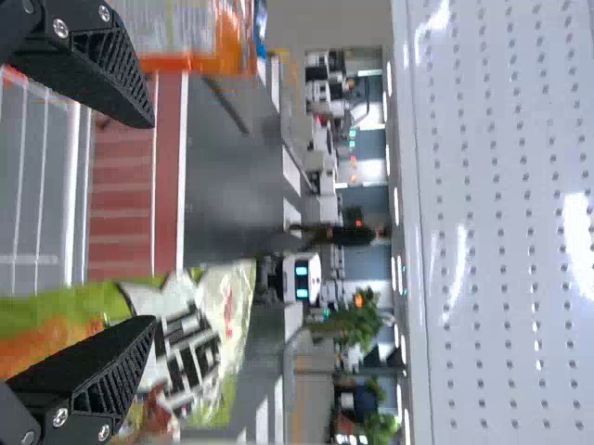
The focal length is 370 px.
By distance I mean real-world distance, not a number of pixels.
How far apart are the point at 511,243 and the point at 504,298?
47 millimetres

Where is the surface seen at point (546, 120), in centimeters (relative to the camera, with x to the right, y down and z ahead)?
(21.6, -8.9, 31.9)

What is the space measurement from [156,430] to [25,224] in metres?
0.224

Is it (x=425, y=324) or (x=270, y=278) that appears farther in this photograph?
(x=270, y=278)

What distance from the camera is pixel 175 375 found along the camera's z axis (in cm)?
30.1

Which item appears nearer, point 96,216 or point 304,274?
point 96,216

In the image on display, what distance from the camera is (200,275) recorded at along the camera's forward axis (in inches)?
13.26

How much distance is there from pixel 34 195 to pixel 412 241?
359 millimetres

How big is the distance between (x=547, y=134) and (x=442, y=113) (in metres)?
0.091

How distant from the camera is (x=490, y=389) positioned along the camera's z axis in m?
0.299

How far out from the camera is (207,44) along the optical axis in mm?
321

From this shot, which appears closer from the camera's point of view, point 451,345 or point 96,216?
point 451,345

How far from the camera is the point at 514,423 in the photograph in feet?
0.968

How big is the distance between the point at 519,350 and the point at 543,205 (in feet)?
0.409

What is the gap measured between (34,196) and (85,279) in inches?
3.84

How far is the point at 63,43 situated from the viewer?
89 mm

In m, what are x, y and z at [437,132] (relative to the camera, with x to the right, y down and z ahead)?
(0.124, -0.080, 0.331)

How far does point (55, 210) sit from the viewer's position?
37.0 centimetres

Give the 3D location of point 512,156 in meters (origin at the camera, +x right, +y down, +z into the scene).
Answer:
(0.186, -0.057, 0.319)

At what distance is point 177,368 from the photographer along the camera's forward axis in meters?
0.302

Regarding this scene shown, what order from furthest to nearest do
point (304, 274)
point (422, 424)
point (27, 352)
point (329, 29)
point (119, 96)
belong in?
point (304, 274) > point (329, 29) > point (422, 424) > point (27, 352) > point (119, 96)

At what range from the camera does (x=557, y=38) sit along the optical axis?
0.327 metres

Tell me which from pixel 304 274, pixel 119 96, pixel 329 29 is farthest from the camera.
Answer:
pixel 304 274
